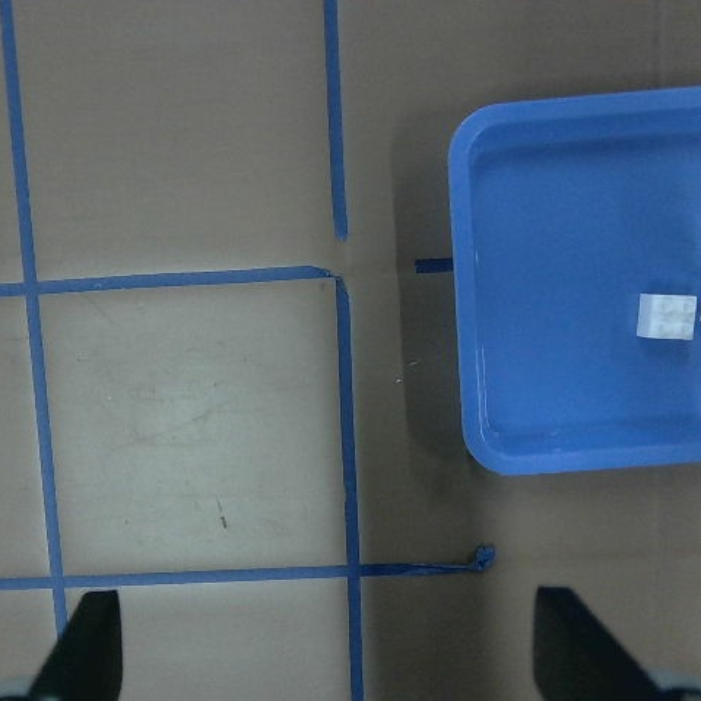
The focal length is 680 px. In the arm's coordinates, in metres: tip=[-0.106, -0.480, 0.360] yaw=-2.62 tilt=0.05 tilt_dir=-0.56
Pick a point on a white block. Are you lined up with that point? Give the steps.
White block: at (665, 314)
Going straight down, the gripper lands at: (309, 393)
Gap right in the image ≈ 0.261 m
Gap up in the image ≈ 0.055 m
Image right, in the arm's axes = (cos(yaw), sin(yaw)) = (cos(-2.62), sin(-2.62)) = (-0.867, -0.498)
Image up, in the arm's axes = (-sin(yaw), cos(yaw)) = (0.498, -0.867)
Move = gap right * image right + gap up * image up = 0.261 * (-0.867, -0.498) + 0.055 * (0.498, -0.867) = (-0.199, -0.178) m
Target = tip + move = (-0.106, -0.480) + (-0.199, -0.178) = (-0.305, -0.658) m
Distance to move = sqrt((-0.199)^2 + (-0.178)^2) = 0.267 m
Lined up (within 0.02 m)? 0.267 >= 0.02, so no
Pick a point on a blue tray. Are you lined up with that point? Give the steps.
Blue tray: at (600, 200)
Going straight down, the gripper lands at: (309, 393)
Gap right in the image ≈ 0.221 m
Gap up in the image ≈ 0.141 m
Image right, in the arm's axes = (cos(yaw), sin(yaw)) = (cos(-2.62), sin(-2.62)) = (-0.867, -0.498)
Image up, in the arm's axes = (-sin(yaw), cos(yaw)) = (0.498, -0.867)
Move = gap right * image right + gap up * image up = 0.221 * (-0.867, -0.498) + 0.141 * (0.498, -0.867) = (-0.121, -0.232) m
Target = tip + move = (-0.106, -0.480) + (-0.121, -0.232) = (-0.227, -0.712) m
Distance to move = sqrt((-0.121)^2 + (-0.232)^2) = 0.262 m
Lined up (within 0.02 m)? 0.262 >= 0.02, so no
